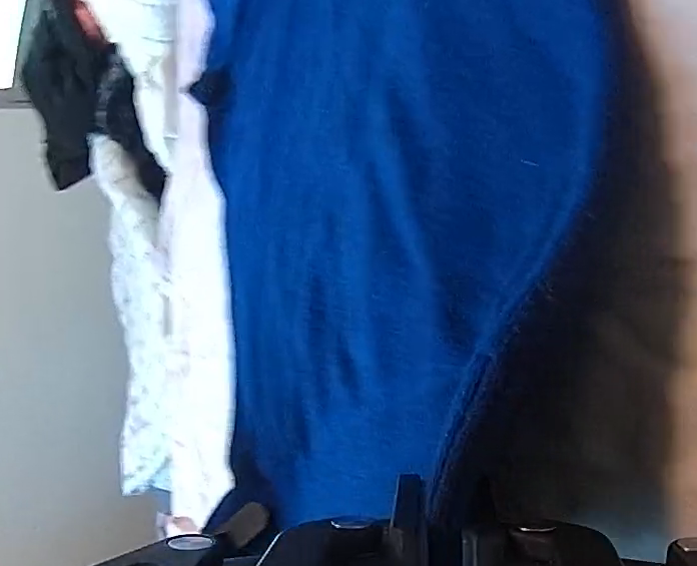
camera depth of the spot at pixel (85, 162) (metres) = 1.54
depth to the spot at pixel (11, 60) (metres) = 2.35
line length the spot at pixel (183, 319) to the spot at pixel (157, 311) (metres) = 0.35
